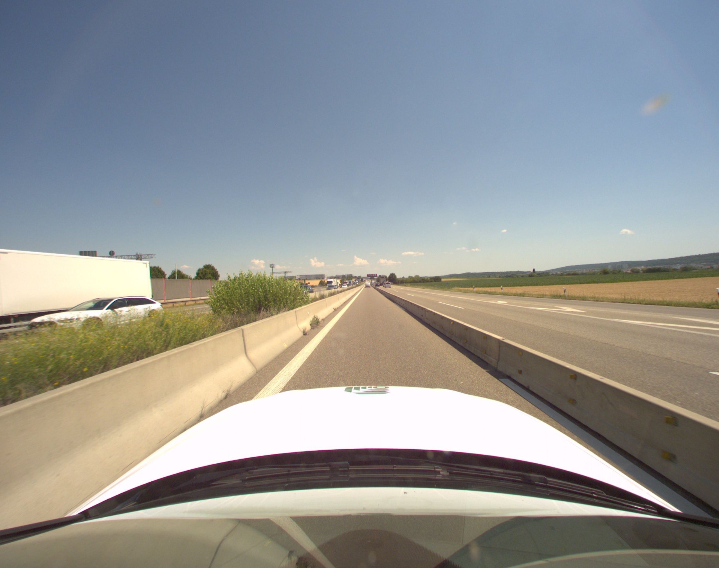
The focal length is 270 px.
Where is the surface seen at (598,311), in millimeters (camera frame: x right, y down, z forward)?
(12024, 1381, 13581)

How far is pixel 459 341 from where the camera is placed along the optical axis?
6.67 m

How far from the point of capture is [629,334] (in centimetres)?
766

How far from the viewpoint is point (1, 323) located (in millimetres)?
10850

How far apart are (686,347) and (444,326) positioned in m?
5.30

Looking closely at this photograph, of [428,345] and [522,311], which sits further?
[522,311]

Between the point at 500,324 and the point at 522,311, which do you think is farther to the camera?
the point at 522,311

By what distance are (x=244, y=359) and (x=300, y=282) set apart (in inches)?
248

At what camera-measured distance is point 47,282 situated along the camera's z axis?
12.2m

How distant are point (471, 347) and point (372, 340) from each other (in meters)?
2.57

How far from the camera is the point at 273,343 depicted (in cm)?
606

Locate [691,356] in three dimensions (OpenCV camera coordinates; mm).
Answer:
(6681, 1442, 5417)

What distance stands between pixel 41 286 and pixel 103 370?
48.2 feet

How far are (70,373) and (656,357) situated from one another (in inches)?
361

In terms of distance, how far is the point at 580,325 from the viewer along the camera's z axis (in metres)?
9.30

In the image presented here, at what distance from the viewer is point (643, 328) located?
8.76 meters

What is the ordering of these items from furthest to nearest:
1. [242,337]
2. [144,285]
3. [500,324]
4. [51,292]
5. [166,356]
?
[144,285], [51,292], [500,324], [242,337], [166,356]

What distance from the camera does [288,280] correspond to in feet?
33.9

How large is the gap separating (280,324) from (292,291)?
298cm

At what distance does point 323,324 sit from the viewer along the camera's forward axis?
10.6m

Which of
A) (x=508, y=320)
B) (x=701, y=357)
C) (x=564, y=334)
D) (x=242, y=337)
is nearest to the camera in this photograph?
(x=242, y=337)

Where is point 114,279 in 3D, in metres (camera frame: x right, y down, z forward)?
(-13.71, -0.24, 15.42)

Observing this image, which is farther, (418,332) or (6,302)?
(6,302)
